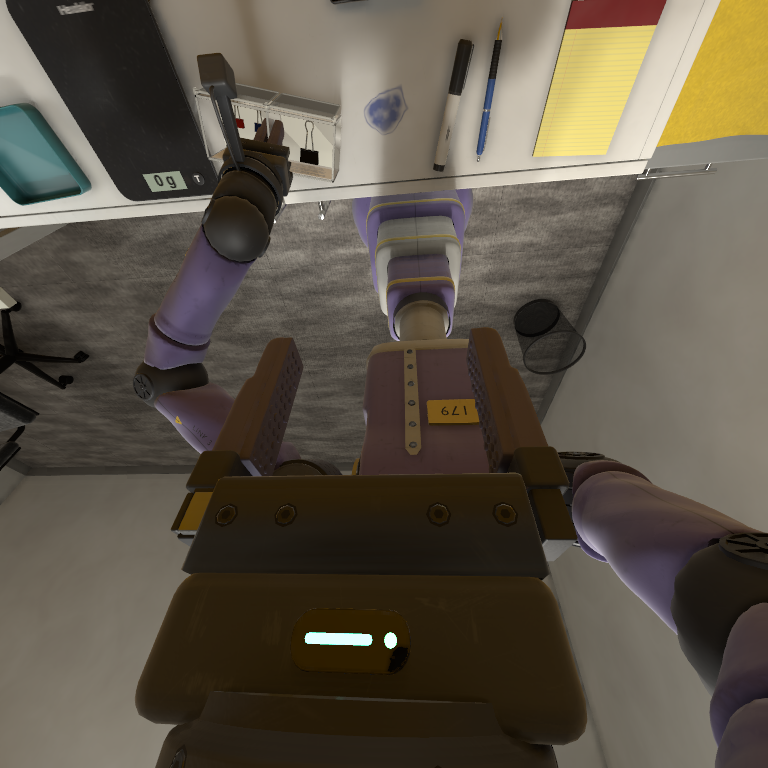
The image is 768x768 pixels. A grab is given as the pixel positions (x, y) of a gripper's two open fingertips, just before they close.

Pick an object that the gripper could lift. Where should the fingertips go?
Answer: [[435, 109], [463, 114]]

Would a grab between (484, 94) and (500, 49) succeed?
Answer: No

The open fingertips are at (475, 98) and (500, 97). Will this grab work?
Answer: Yes

